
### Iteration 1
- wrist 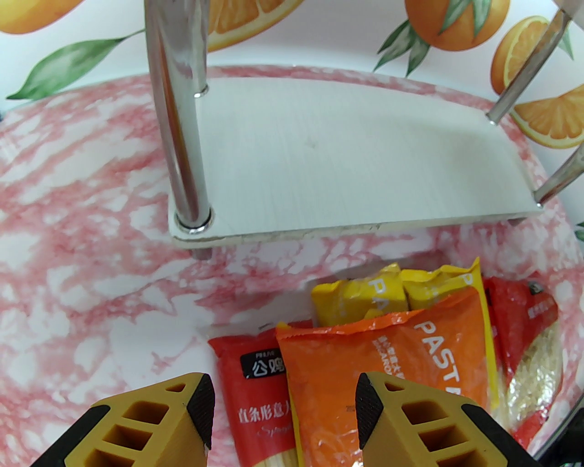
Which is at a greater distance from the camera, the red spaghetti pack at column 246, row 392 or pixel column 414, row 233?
pixel column 414, row 233
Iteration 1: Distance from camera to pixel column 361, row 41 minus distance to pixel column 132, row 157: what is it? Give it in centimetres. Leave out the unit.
12.6

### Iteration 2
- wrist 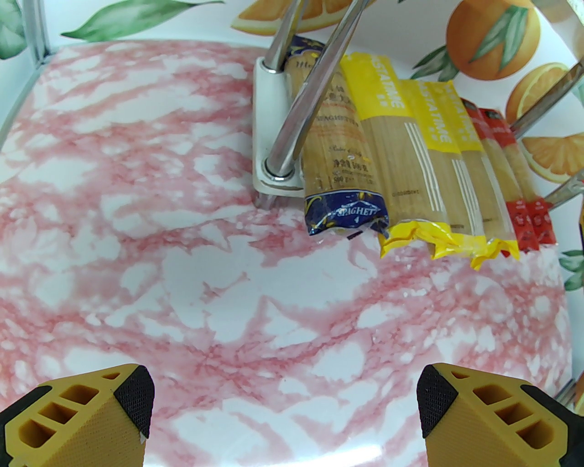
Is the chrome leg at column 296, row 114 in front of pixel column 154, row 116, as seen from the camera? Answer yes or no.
Yes
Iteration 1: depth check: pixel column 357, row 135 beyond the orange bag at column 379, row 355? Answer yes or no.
Yes
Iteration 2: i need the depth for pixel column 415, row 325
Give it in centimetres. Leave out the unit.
32.9
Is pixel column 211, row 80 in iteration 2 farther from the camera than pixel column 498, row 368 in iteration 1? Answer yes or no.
Yes
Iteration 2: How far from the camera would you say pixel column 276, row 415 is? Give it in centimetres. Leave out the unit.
25.1
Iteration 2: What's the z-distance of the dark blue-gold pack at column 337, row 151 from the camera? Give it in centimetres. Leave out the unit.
25.0
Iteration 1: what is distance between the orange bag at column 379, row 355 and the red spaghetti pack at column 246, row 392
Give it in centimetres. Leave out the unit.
10.0
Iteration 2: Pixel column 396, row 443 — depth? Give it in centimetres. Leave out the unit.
26.6
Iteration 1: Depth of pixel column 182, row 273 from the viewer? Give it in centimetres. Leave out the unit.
27.2
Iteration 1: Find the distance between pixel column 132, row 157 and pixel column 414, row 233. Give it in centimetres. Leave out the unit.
34.0
